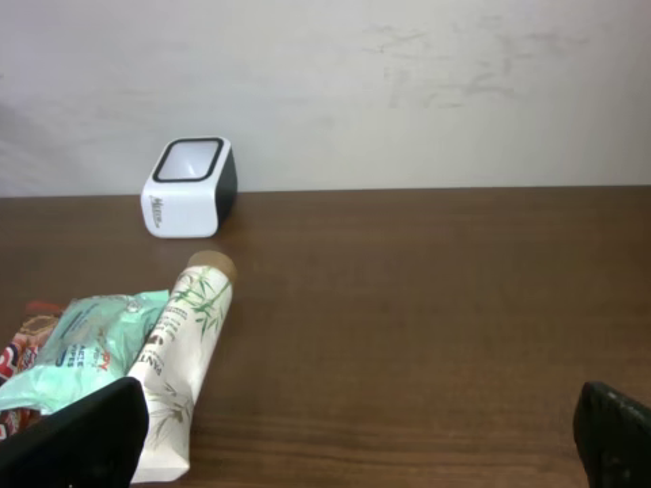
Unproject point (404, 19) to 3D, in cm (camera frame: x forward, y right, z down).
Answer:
(50.7, 9.3, -26.3)

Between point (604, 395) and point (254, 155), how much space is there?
58.6 centimetres

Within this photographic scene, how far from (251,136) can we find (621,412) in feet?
1.926

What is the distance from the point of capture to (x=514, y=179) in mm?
585

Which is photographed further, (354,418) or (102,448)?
(354,418)

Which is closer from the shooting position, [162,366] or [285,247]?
[162,366]

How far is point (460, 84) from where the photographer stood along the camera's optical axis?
533mm

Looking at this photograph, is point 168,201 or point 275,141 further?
point 275,141

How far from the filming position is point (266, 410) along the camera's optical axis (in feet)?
1.012

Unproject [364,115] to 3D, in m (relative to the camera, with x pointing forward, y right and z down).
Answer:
(0.573, 0.051, -0.168)

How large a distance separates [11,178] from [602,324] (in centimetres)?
81.0

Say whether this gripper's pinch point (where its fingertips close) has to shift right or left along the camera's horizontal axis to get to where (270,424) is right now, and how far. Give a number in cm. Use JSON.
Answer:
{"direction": "left", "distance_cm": 4.3}

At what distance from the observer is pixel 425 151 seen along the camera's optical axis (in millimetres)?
584

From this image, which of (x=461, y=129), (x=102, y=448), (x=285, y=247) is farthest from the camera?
(x=461, y=129)

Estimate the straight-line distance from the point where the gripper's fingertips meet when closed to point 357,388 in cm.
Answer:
23.3

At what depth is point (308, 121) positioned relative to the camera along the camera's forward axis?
590 mm

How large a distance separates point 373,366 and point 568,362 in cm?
14.6

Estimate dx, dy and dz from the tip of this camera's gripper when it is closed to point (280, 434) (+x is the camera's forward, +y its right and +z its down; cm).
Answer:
(19.5, -3.6, 9.0)

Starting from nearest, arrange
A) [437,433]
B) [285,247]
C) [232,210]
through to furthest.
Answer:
[437,433] → [285,247] → [232,210]

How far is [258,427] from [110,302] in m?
0.164

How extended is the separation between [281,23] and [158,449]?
0.477 m

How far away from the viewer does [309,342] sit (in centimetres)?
36.3

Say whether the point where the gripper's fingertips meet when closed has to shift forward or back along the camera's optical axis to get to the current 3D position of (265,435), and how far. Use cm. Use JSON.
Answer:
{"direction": "forward", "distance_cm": 19.5}

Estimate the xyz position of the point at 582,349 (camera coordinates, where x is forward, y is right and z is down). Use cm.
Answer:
(32.3, 19.8, 8.1)

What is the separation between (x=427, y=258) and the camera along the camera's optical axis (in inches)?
17.90

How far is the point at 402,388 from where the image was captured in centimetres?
31.2

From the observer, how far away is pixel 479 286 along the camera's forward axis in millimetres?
404
